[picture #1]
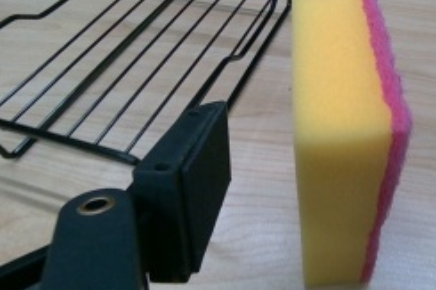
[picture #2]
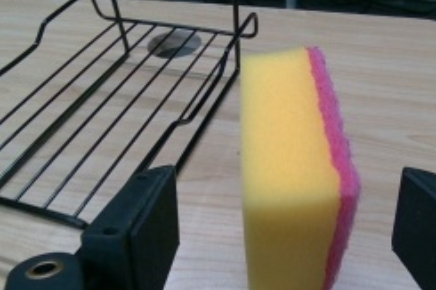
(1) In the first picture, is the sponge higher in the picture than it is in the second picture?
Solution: Yes
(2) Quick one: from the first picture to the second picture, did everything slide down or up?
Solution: Down
